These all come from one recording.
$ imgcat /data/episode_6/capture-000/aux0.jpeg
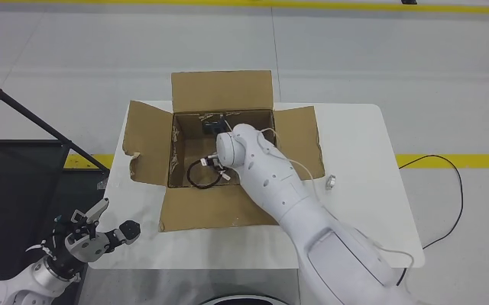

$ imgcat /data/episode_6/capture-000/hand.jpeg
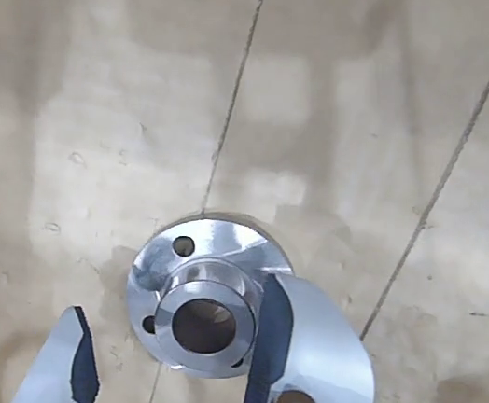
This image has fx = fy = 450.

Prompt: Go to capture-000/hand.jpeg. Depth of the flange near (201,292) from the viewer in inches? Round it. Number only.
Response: 5

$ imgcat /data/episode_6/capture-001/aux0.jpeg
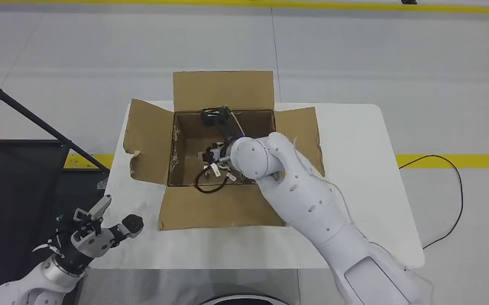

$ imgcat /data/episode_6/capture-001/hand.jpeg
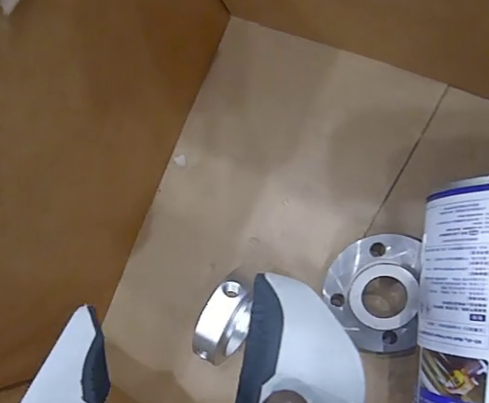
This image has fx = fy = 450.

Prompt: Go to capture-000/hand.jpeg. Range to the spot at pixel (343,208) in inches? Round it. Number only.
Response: 5

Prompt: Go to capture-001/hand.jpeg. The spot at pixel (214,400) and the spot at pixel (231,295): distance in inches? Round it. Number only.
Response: 3

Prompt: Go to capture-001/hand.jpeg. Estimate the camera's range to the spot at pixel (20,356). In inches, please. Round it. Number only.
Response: 8

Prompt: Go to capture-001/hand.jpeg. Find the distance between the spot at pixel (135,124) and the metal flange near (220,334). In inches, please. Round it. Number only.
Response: 4

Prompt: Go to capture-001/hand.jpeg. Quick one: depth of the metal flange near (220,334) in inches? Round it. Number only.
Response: 8

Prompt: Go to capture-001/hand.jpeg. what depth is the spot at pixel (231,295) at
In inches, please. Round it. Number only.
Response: 9

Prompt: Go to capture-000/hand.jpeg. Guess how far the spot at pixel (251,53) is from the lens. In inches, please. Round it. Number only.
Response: 5

